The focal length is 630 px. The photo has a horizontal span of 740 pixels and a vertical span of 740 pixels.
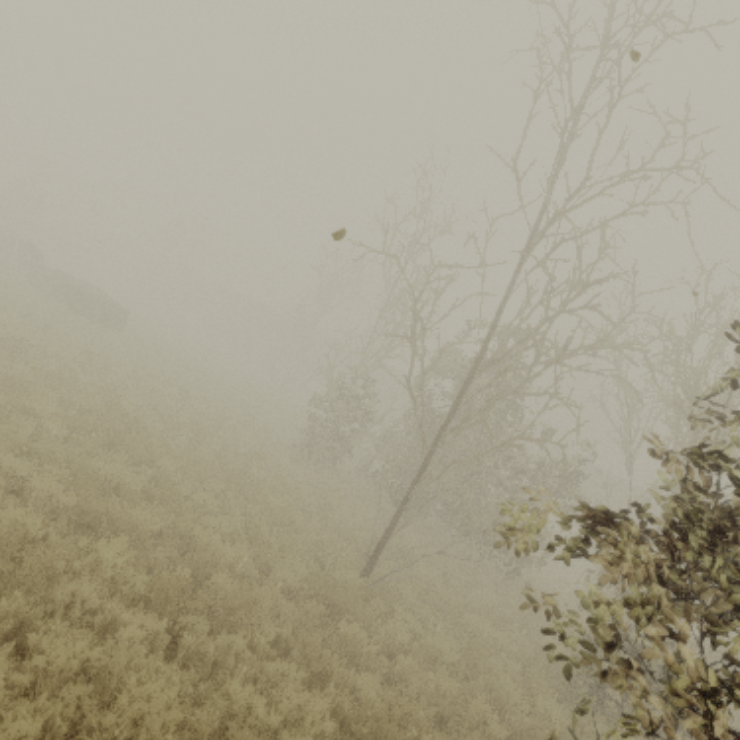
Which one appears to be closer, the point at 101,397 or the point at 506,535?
the point at 506,535

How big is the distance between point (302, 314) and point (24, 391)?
27.7m

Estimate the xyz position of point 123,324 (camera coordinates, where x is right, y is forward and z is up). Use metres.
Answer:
(-11.52, 27.85, 2.11)

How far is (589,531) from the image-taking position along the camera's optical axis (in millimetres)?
4649

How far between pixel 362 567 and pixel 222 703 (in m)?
7.37

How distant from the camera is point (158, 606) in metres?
7.41

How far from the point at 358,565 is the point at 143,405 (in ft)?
24.3

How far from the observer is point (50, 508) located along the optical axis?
25.6 ft

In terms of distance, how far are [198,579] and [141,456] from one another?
4.34 metres

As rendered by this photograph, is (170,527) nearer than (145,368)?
Yes

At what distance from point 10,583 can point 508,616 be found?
1228 cm

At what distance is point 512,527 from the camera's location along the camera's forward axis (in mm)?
4784

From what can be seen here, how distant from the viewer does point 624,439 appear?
19836 millimetres

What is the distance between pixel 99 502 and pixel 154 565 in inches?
44.7

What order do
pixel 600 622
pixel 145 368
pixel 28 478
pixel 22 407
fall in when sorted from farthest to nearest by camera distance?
pixel 145 368 → pixel 22 407 → pixel 28 478 → pixel 600 622

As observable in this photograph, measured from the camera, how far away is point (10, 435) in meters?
8.89

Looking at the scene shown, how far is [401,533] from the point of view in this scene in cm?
1738

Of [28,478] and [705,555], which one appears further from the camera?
[28,478]

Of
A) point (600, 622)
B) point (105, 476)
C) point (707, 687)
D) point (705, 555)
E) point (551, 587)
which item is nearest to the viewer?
point (707, 687)

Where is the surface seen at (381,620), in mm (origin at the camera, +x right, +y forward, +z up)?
(90, 11529, -4245)

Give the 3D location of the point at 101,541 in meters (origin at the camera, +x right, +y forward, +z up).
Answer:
(-3.15, 7.18, -1.99)

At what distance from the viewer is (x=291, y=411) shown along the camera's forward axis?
1337 inches
